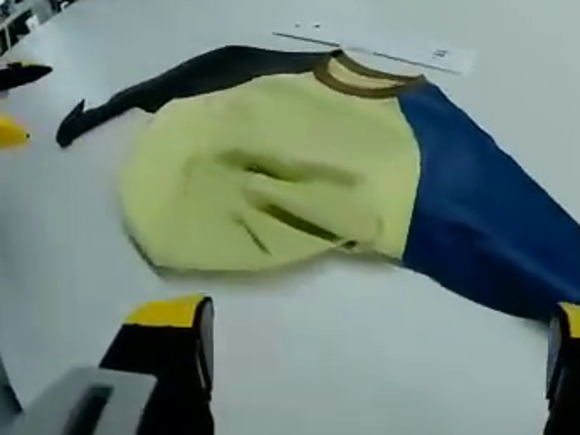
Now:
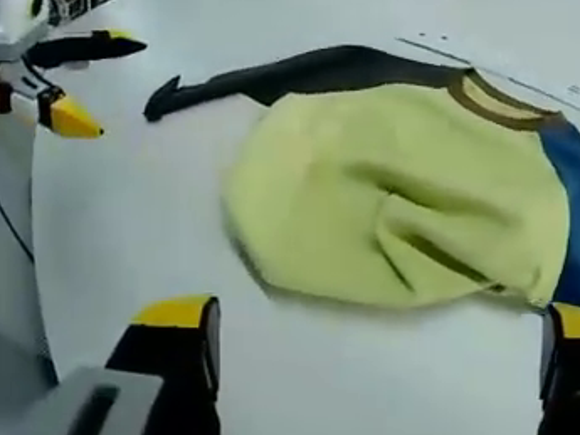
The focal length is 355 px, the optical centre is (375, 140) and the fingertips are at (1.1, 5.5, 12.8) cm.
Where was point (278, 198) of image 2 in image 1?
[162, 192]
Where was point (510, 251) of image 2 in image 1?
[354, 207]
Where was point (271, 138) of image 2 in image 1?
[155, 141]
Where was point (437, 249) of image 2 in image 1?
[293, 216]
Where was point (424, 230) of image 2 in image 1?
[281, 201]
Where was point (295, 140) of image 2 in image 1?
[175, 139]
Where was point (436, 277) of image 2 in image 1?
[291, 241]
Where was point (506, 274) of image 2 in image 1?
[354, 230]
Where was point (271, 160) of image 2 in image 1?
[154, 159]
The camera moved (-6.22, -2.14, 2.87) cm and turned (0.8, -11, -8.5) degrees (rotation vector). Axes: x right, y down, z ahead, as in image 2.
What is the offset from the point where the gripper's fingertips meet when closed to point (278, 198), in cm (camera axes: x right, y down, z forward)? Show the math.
Match in image 1: (162, 192)
Lens distortion: too large to triangulate
Depth by eye ≈ 27.4 cm
Right of the camera ≈ -7.8 cm
Down from the camera ≈ 4.6 cm
From the fingertips = (right, down, depth) − fingertips = (-7.8, 4.6, 27.4) − (1.1, 5.5, 12.8) = (-8.9, -0.9, 14.6) cm
Would the fingertips close on that exact spot? no
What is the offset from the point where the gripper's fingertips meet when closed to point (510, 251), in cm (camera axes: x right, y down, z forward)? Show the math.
Match in image 1: (354, 207)
Lens distortion: too large to triangulate
Depth by eye ≈ 20.4 cm
Right of the camera ≈ 8.4 cm
Down from the camera ≈ 6.9 cm
From the fingertips = (right, down, depth) − fingertips = (8.4, 6.9, 20.4) − (1.1, 5.5, 12.8) = (7.3, 1.4, 7.6) cm
Would the fingertips close on that exact spot? no
